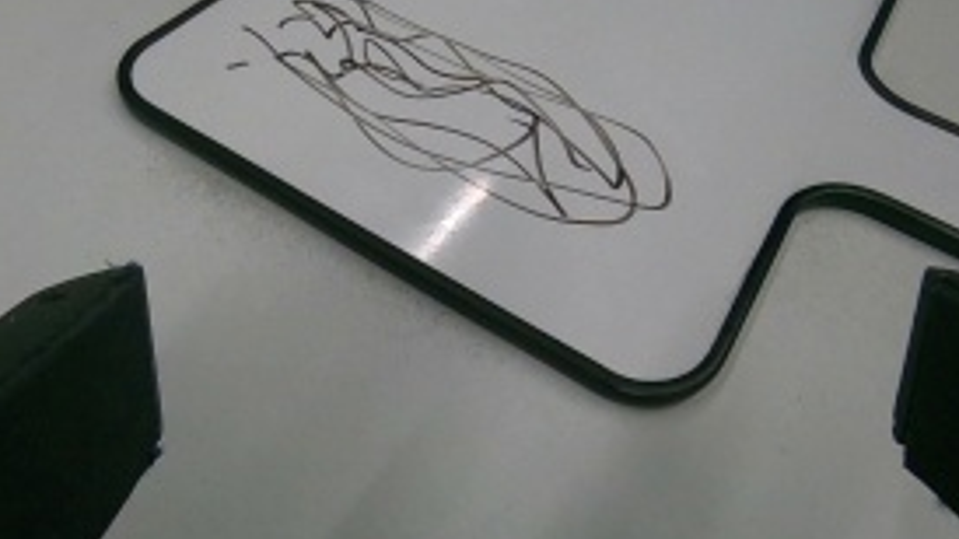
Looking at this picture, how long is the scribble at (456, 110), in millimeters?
115 millimeters
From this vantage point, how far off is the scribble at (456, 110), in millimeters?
194 millimeters
